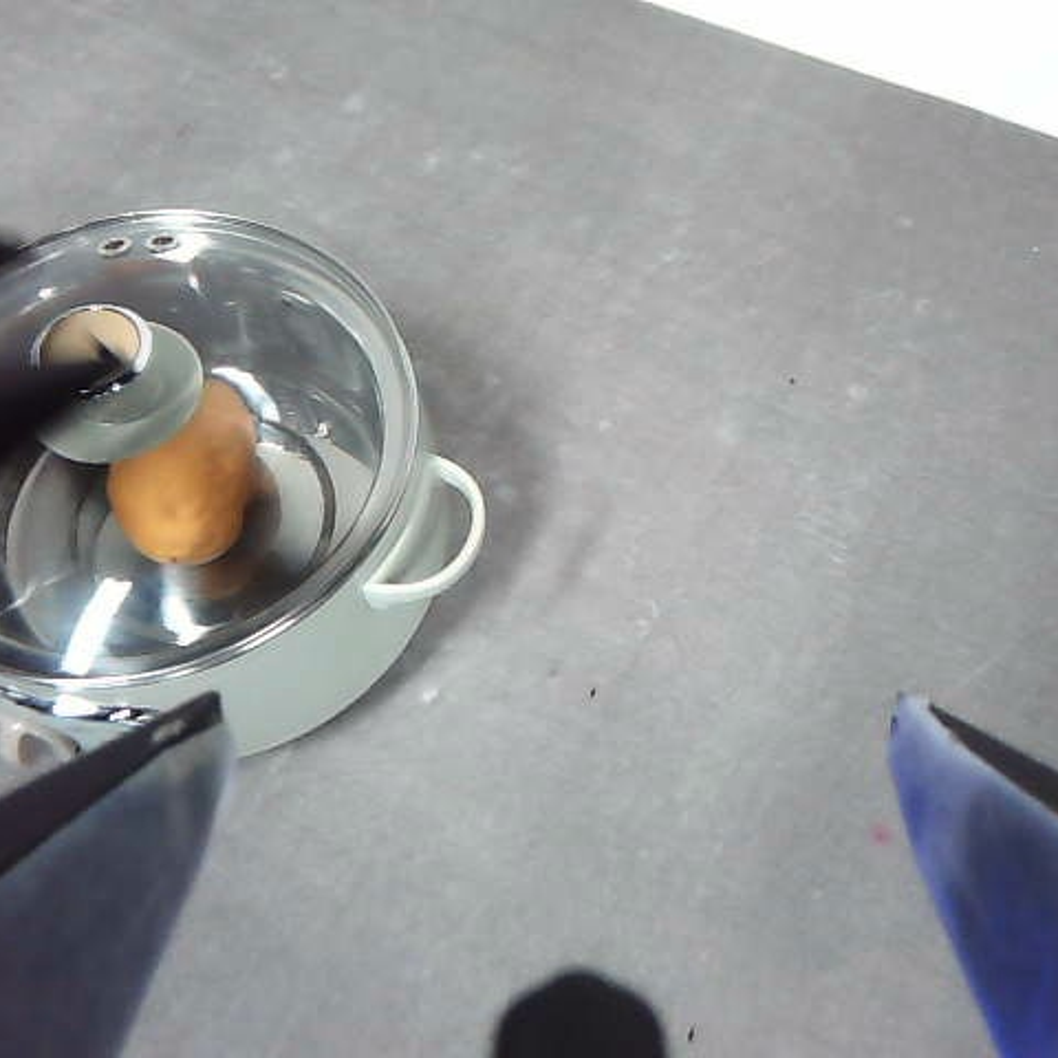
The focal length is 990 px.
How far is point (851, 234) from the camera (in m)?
0.669
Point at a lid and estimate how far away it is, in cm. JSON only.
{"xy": [201, 298], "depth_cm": 48.7}
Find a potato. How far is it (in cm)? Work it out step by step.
Position in the image: (181, 494)
Opposite edges: (131, 541), (255, 432)
Apparent size = √((255 - 131)² + (541 - 432)²) = 165 px
True size ≈ 7.6 cm
Distance from the camera = focal length · true size / apparent size = 990 · 7.6 / 165 = 45.6 cm
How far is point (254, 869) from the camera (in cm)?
47.9
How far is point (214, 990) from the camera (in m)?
0.456
